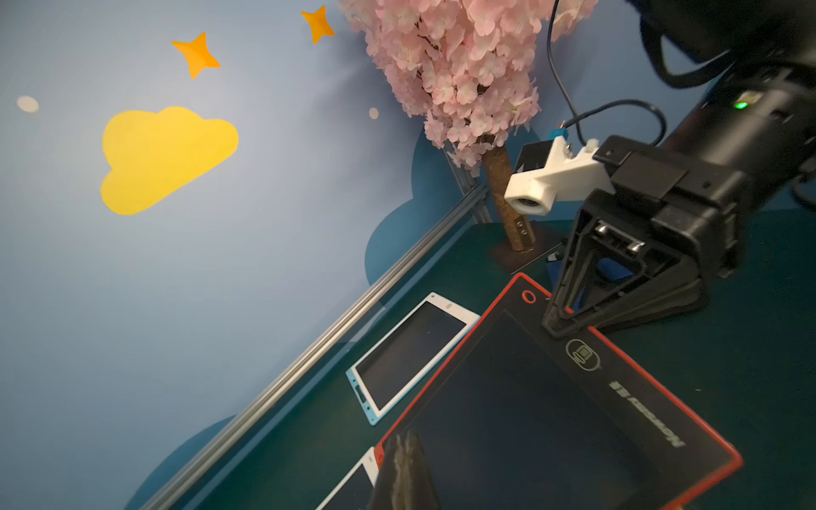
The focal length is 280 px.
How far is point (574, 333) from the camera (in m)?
0.179
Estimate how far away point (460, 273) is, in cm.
68.7
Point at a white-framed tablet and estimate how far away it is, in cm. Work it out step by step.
Pixel: (417, 342)
Edges: (358, 400), (456, 304)
Span in the image = sqrt((456 - 358)**2 + (400 - 304)**2) = 137 px
Real span ~ 26.8 cm
Depth = focal length * real span / span in the image = 280 * 26.8 / 137 = 54.8 cm
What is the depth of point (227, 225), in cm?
55.5
